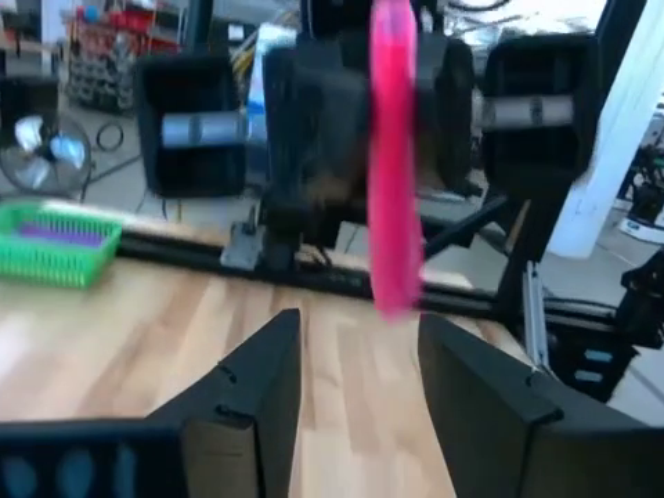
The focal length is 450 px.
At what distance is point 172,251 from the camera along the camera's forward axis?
25.16 inches

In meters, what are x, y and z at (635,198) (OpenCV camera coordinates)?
(3.131, -0.520, 4.635)

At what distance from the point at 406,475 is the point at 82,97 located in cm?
508.5

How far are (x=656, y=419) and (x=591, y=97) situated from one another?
8.158 ft

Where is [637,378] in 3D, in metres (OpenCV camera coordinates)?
(1.621, 0.688, 2.378)

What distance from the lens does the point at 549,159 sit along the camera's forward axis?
0.18 m

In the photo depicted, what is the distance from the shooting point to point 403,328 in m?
0.61

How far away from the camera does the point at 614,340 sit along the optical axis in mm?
712

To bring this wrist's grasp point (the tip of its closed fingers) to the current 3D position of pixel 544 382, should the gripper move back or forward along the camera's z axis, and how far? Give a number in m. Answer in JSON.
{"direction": "back", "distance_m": 0.039}

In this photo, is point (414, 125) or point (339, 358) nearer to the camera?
point (414, 125)

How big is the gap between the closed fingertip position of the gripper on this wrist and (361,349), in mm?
444

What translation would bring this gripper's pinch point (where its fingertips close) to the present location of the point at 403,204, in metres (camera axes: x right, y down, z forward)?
(0.009, -0.031, 0.002)

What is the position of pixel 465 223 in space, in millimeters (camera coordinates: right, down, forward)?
(189, -36, 639)

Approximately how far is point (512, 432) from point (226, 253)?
2.036 ft

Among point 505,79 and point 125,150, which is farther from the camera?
point 125,150

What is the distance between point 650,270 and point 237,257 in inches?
25.30

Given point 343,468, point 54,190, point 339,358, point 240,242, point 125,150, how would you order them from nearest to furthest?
point 343,468 → point 339,358 → point 240,242 → point 54,190 → point 125,150

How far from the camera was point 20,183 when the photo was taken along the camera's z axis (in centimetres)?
280.5

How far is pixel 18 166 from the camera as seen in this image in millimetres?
2843

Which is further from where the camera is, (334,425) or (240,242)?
(240,242)

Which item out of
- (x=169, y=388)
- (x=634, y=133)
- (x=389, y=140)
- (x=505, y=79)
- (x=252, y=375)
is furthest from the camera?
(x=634, y=133)

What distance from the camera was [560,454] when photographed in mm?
54

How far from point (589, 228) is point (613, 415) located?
4178 millimetres

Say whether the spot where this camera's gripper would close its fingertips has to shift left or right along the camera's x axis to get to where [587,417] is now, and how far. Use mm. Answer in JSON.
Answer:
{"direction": "right", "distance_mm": 26}

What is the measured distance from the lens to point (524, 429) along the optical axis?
2.39 inches

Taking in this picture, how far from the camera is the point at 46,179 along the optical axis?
2.82 metres

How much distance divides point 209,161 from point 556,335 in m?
0.67
